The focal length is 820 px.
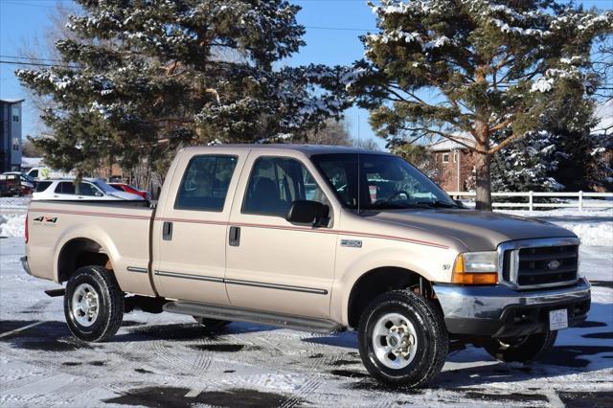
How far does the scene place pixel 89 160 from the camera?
102ft

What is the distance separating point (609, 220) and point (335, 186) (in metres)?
28.5

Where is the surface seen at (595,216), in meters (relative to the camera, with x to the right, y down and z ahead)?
(12.61, 0.56, 35.84)

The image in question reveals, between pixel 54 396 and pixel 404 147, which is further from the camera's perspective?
pixel 404 147

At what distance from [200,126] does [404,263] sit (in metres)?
23.0

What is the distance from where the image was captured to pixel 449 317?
6090 mm

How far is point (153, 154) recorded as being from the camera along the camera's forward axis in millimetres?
31078

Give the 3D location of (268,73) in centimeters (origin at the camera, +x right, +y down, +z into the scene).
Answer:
(-143, -495, 3111)

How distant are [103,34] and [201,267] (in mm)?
25373

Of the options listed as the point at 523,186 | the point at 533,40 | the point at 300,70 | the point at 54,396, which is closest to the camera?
the point at 54,396

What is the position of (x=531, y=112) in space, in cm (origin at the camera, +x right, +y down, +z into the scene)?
(705, -287, 2577)

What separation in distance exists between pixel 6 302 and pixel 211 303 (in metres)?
4.48

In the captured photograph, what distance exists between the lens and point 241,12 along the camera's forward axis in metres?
28.9

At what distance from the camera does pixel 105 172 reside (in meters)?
67.2

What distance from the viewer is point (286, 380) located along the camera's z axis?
6637mm

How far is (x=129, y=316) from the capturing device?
1012 centimetres

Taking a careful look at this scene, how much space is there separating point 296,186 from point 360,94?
75.5 feet

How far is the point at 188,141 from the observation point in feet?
101

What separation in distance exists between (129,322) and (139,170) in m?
46.1

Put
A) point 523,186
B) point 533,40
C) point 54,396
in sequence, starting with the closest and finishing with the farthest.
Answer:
point 54,396
point 533,40
point 523,186

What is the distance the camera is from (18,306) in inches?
412

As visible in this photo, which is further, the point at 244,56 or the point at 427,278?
the point at 244,56

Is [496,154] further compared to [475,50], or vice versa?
[496,154]
